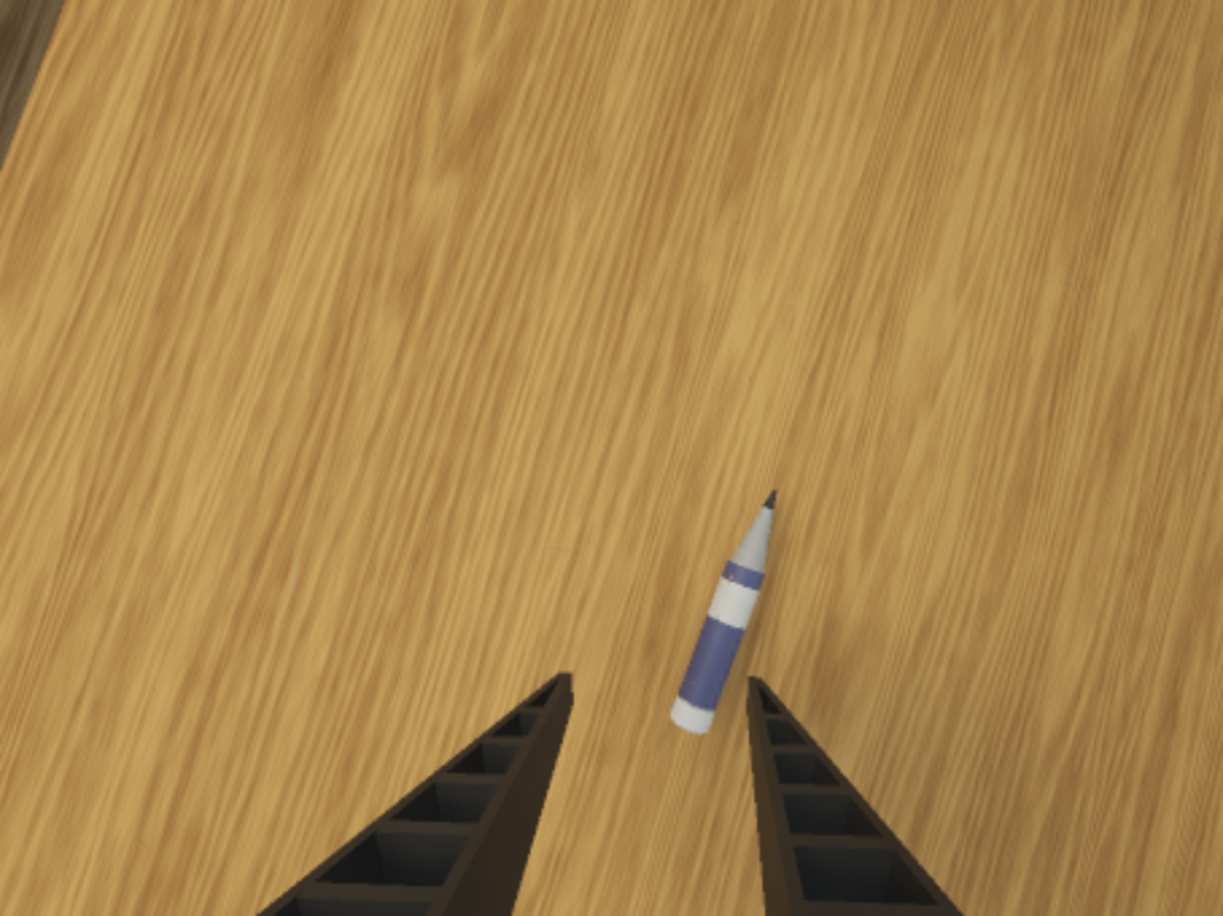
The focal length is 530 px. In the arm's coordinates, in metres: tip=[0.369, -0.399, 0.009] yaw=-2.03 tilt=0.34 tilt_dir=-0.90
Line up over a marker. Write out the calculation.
Marker: pixel (723, 629)
Spot straight below the gripper: (645, 625)
Offset right in the image ≈ 0.029 m
Offset up in the image ≈ 0.002 m
Image right, in the arm's axes = (cos(yaw), sin(yaw)) = (cos(-2.03), sin(-2.03)) = (-0.443, -0.896)
Image up, in the arm's axes = (-sin(yaw), cos(yaw)) = (0.896, -0.443)
Move = offset right × image right + offset up × image up = 0.029 × (-0.443, -0.896) + 0.002 × (0.896, -0.443) = (-0.011, -0.027) m
Goal = tip + move = (0.369, -0.399) + (-0.011, -0.027) = (0.358, -0.426) m
Length of the move = √((-0.011)² + (-0.027)²) = 0.029 m
Lined up before the move (within 0.02 m)? 0.029 ≥ 0.02, so no
